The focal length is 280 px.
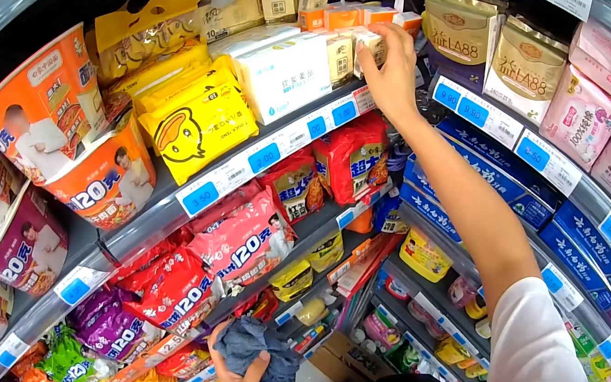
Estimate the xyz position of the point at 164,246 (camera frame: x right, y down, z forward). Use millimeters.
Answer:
(-239, 89, 428)

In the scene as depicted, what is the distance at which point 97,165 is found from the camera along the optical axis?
0.710 ft

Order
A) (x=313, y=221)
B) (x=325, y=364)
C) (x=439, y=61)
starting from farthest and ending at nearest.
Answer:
(x=325, y=364), (x=313, y=221), (x=439, y=61)

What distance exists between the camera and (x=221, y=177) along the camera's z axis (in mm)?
334

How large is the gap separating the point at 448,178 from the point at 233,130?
264 mm

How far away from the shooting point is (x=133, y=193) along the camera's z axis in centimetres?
27.5

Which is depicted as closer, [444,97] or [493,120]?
[493,120]

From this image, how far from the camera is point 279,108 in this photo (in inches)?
13.94

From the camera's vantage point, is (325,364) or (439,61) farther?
(325,364)

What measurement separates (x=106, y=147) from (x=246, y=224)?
276 millimetres

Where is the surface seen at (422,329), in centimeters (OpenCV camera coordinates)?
(42.1, 48.8, 86.0)

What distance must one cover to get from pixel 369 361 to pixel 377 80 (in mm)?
936

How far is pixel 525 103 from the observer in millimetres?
261

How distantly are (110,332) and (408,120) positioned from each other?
56.9cm

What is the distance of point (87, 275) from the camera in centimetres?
25.8

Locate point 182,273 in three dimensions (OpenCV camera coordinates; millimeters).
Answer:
(-201, 129, 412)

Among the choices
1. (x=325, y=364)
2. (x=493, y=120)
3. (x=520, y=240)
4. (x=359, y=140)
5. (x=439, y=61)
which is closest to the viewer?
(x=520, y=240)

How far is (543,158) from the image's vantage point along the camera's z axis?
255mm

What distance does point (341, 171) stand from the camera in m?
0.535

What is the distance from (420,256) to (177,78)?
2.163ft

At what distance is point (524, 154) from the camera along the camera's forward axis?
27.6 centimetres

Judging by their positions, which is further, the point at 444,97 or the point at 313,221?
the point at 313,221

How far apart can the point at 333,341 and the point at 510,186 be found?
0.851 m
